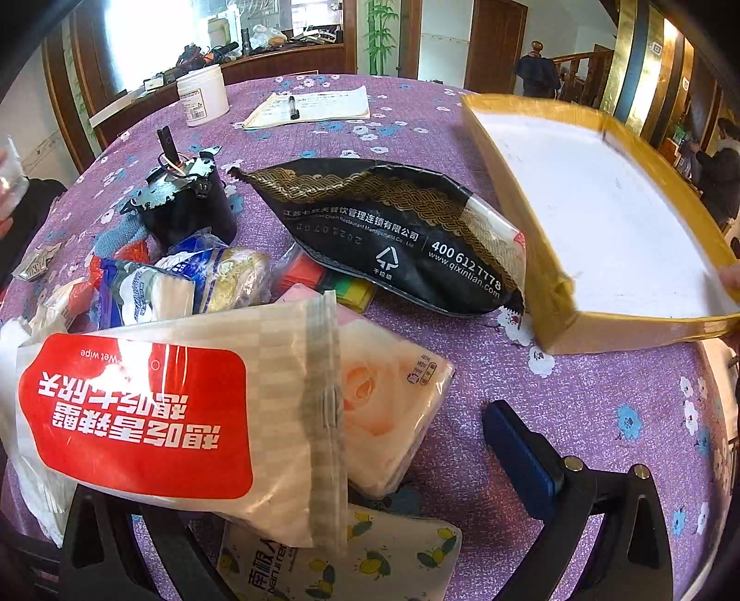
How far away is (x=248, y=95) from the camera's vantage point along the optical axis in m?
0.400

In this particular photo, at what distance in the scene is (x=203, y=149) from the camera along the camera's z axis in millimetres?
270

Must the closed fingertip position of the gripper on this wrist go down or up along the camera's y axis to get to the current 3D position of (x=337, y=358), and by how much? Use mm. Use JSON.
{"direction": "up", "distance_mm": 26}

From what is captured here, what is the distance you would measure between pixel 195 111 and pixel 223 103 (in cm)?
5.3

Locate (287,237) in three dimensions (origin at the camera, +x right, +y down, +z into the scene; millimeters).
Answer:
(-48, -51, 167)

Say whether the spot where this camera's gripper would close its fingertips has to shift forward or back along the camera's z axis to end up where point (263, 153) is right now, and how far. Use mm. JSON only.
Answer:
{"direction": "forward", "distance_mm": 112}

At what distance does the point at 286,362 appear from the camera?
7.1cm

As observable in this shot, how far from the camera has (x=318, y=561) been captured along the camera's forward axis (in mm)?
62

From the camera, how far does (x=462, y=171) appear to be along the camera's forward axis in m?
0.222

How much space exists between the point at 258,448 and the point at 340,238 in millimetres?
84

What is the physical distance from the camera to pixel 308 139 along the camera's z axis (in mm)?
257

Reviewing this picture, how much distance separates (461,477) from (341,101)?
18.49 inches

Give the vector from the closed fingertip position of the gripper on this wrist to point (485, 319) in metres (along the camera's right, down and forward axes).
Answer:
(0.060, -0.036, 0.006)

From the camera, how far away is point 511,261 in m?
0.092

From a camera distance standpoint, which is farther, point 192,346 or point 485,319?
point 485,319

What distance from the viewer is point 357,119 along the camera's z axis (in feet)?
0.968

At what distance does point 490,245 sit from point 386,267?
42 mm

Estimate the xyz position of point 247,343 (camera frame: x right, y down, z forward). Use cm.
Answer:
(-3.1, 0.6, 7.0)

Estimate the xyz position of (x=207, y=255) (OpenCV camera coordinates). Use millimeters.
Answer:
(-74, -30, 116)

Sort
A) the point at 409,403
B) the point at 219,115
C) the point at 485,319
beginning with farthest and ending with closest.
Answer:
the point at 219,115
the point at 485,319
the point at 409,403

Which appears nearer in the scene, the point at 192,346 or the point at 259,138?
the point at 192,346

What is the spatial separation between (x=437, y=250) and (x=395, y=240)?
1.7cm

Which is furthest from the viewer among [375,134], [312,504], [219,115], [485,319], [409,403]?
[219,115]

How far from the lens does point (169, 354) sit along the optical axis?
0.205ft

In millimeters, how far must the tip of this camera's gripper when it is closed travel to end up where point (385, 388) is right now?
42

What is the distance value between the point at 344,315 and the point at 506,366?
3.11 inches

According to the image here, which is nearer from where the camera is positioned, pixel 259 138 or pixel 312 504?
pixel 312 504
